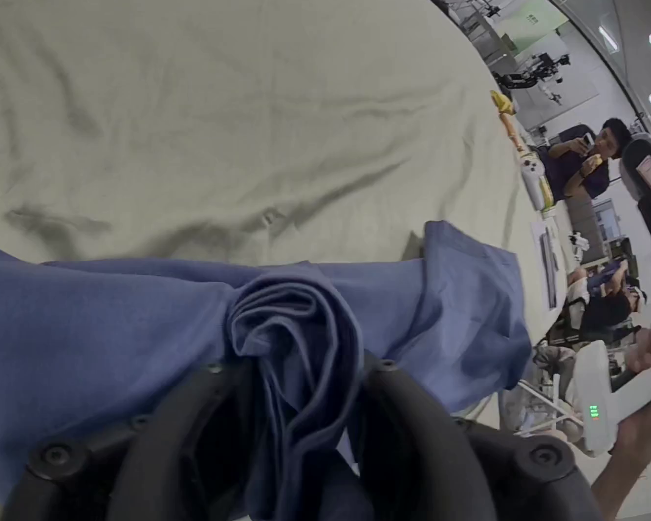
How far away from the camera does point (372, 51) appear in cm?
24.2

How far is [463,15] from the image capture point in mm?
3474

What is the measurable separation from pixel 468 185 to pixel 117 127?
34.6cm

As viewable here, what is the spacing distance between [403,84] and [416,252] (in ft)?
0.650

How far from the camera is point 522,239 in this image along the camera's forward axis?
1.340 feet

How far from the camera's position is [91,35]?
3.26 inches

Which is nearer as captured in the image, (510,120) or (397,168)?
(397,168)

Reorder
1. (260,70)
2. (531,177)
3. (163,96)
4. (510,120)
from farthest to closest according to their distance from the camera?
(510,120), (531,177), (260,70), (163,96)

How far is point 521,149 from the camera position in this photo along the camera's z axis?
620 millimetres

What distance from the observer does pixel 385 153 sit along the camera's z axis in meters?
0.212

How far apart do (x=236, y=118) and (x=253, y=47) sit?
71mm

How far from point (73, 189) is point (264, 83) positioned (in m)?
0.130

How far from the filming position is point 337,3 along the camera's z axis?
0.234 m

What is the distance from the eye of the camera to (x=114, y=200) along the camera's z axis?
0.323ft

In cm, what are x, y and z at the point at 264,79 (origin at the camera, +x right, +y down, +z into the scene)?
(-3.8, -11.7, 15.2)

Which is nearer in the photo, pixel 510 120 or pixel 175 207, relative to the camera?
pixel 175 207

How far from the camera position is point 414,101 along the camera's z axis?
0.266m

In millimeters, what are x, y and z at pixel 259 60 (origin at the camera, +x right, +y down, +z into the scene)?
(-43, -136, 152)

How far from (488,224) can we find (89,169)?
0.394 meters

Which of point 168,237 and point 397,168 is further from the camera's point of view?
point 397,168

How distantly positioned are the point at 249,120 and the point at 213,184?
0.046 m

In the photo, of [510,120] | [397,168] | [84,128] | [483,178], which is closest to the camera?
[84,128]

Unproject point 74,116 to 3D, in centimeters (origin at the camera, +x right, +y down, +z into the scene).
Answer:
(-12.1, -6.6, 8.3)
